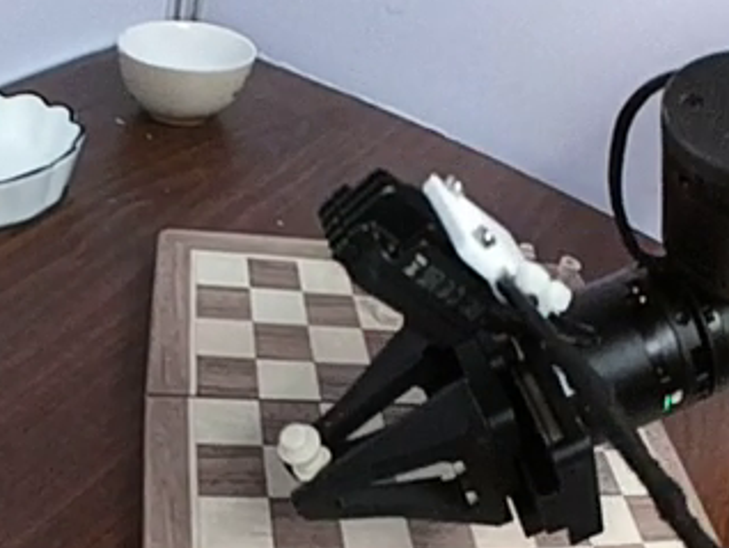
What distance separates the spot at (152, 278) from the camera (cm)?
46.4 cm
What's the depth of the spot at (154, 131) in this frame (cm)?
61.7 cm
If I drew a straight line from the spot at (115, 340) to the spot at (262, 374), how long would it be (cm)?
9.4 cm
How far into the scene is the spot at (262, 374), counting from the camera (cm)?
38.1 cm
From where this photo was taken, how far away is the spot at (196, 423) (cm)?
34.7 cm
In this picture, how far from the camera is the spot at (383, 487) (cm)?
27.1 cm
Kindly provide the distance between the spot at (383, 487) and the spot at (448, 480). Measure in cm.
2.4 cm
